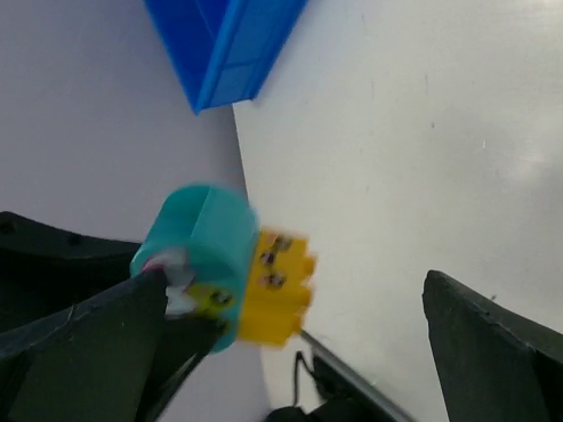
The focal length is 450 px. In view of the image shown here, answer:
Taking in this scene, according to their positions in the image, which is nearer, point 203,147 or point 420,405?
point 420,405

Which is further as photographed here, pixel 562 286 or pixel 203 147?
pixel 203 147

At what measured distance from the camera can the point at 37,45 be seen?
569 mm

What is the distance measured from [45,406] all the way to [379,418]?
54.5cm

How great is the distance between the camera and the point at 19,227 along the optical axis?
21.3 cm

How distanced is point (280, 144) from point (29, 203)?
0.339 meters

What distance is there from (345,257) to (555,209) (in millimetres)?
271

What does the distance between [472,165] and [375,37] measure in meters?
0.141

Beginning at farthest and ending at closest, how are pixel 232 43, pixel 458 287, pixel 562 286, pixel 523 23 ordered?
1. pixel 232 43
2. pixel 562 286
3. pixel 523 23
4. pixel 458 287

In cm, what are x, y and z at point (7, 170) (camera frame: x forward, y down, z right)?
(58.5, -5.1, -34.6)

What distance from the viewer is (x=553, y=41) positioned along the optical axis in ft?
0.850

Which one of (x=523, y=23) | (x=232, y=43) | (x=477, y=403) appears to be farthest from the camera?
(x=232, y=43)

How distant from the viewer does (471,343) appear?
10.1cm

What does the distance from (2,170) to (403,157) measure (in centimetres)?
49.6

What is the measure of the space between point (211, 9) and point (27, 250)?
1.337 ft

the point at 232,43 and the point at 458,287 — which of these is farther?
the point at 232,43

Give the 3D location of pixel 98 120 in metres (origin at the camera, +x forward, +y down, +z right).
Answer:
(0.624, -0.123, -0.247)

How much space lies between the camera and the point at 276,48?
0.512m

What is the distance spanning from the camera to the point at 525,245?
12.35 inches

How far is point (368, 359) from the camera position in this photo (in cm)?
55.5

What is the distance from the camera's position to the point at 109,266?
204 millimetres

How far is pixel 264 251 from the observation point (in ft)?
0.564

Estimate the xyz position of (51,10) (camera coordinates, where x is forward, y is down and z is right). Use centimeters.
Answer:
(56.7, -24.5, -28.0)
